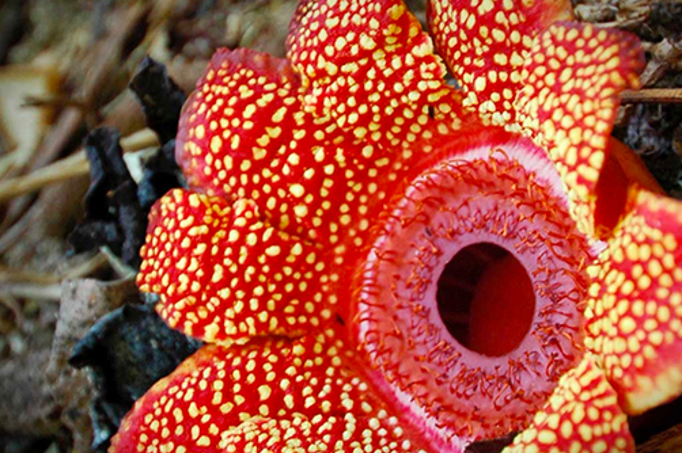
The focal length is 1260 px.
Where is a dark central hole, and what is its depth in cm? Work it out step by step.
Pixel: (487, 299)
Edge pixels: (470, 246), (501, 354)
Size in the image = sqrt((501 - 470)^2 + (354 - 246)^2) = 112 px
Physical size ≈ 3.3 cm
Distance = focal length * physical size / size in the image = 1260 * 3.3 / 112 = 37.1 cm
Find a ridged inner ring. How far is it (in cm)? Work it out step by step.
Pixel: (416, 284)
Edge pixels: (457, 433), (484, 159)
Size in the image = sqrt((484 - 457)^2 + (433 - 159)^2) = 275 px
Physical size ≈ 7.9 cm
Distance = focal length * physical size / size in the image = 1260 * 7.9 / 275 = 36.2 cm
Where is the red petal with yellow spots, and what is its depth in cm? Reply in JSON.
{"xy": [268, 423], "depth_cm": 35.6}
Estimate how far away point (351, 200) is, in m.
0.375
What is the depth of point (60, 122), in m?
0.410
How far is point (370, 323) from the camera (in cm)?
37.9
